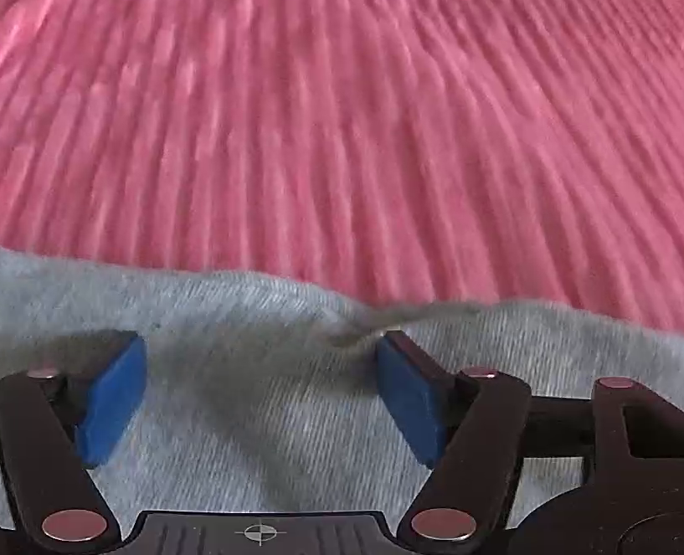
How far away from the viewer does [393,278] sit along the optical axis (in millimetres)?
211

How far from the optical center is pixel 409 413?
0.122m

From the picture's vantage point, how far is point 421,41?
30.5 cm

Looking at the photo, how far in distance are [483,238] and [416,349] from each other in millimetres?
103

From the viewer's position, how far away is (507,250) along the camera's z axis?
0.222 meters

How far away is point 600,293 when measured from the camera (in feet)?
0.698

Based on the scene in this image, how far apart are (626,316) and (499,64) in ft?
0.518

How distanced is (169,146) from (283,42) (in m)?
0.087

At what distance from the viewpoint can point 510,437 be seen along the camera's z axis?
8.6cm

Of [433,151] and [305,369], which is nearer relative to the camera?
[305,369]

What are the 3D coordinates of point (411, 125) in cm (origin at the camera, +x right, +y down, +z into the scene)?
(3.0, -6.2, 25.4)

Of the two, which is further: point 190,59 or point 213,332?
point 190,59

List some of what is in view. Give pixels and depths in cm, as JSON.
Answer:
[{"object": "pink ribbed bedspread", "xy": [256, 57], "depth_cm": 27.3}]

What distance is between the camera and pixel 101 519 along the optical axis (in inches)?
2.50

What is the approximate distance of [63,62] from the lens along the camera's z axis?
25.9cm

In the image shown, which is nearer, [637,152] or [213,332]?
[213,332]

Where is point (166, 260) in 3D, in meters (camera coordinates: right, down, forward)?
(-0.058, -0.005, 0.201)

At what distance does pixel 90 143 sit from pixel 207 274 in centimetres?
9.6
